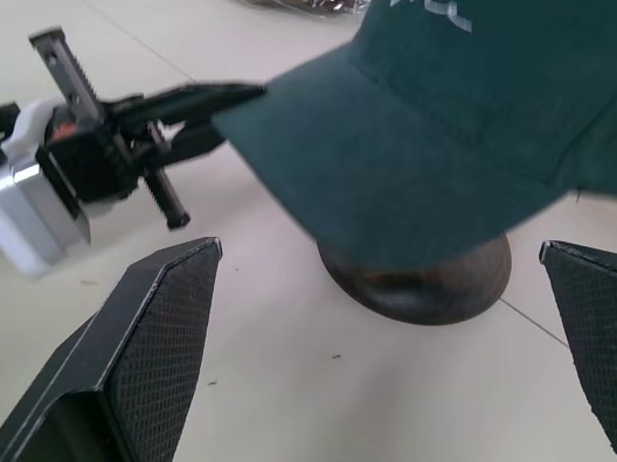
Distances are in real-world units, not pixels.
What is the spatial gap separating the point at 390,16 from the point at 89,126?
152 mm

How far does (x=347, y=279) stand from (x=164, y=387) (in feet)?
0.913

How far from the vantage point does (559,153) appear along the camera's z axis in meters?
0.188

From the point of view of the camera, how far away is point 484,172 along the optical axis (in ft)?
0.662

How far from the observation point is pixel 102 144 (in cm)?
20.1

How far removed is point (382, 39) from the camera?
0.232 meters

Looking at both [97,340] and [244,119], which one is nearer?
[97,340]

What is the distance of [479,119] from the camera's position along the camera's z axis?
204 millimetres

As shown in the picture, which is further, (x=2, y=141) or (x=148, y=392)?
(x=2, y=141)

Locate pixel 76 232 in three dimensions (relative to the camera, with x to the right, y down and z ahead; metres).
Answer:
(-0.099, 0.001, 0.197)

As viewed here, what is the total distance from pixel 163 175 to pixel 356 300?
0.169m

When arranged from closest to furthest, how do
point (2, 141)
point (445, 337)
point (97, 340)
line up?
point (97, 340) < point (2, 141) < point (445, 337)

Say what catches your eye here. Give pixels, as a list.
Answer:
- hat stand [416,279]

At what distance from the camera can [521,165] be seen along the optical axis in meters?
0.197

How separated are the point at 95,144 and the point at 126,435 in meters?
0.165

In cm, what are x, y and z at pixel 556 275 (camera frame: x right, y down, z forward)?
(5.4, 1.0, 9.9)

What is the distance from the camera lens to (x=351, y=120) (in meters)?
0.224

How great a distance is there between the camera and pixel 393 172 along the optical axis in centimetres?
20.8
